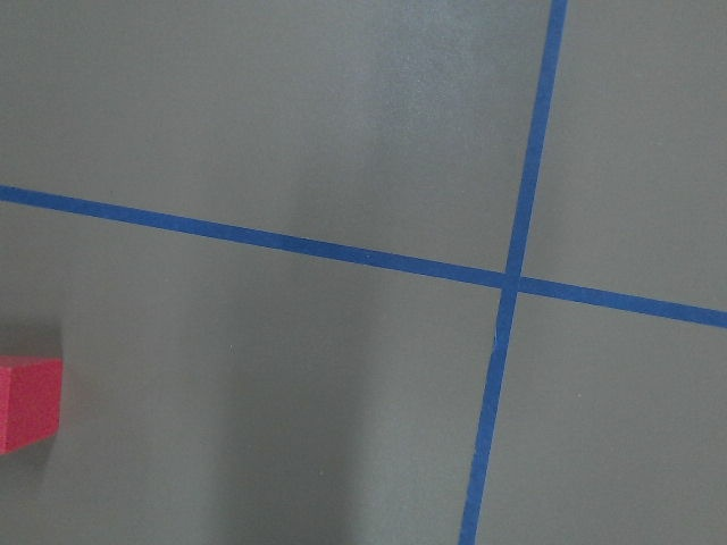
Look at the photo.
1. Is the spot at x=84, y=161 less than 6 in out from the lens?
no
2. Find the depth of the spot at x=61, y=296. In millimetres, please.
Close to 350 mm.
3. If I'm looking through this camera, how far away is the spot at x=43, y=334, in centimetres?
It's roughly 34.9 cm from the lens.
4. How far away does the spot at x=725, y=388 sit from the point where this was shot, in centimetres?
Approximately 33.5 cm.
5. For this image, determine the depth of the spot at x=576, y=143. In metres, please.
Estimated at 0.343 m.
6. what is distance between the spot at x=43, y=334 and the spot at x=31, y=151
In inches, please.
Somewhere around 4.9 in.
